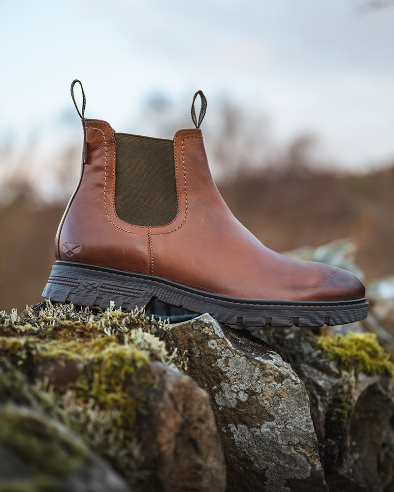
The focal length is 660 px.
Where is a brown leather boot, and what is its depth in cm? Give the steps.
Pixel: (180, 240)
Opposite edges: (74, 193), (360, 319)
Size in pixels = √((360 − 74)² + (319 − 193)²) = 313 px
Real size ≈ 29.6 cm
Depth = focal length × real size ÷ size in pixels = 660 × 29.6 ÷ 313 = 62.4 cm
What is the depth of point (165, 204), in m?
0.633
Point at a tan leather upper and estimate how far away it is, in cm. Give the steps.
Pixel: (189, 235)
Opposite edges: (76, 191), (361, 296)
Size in pixels = √((361 − 76)² + (296 − 191)²) = 304 px
Real size ≈ 29.0 cm
Depth = focal length × real size ÷ size in pixels = 660 × 29.0 ÷ 304 = 63.0 cm
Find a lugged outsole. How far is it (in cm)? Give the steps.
Pixel: (190, 297)
Opposite edges: (47, 283), (365, 317)
Size in pixels = √((365 − 47)² + (317 − 283)²) = 320 px
Real size ≈ 29.9 cm
Depth = focal length × real size ÷ size in pixels = 660 × 29.9 ÷ 320 = 61.7 cm
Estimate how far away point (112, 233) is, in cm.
62.1
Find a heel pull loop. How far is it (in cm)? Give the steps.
Pixel: (83, 98)
Opposite edges: (75, 78), (83, 119)
Size in pixels = √((83 − 75)² + (119 − 78)²) = 42 px
Real size ≈ 3.9 cm
Depth = focal length × real size ÷ size in pixels = 660 × 3.9 ÷ 42 = 61.3 cm
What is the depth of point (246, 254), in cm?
63.4
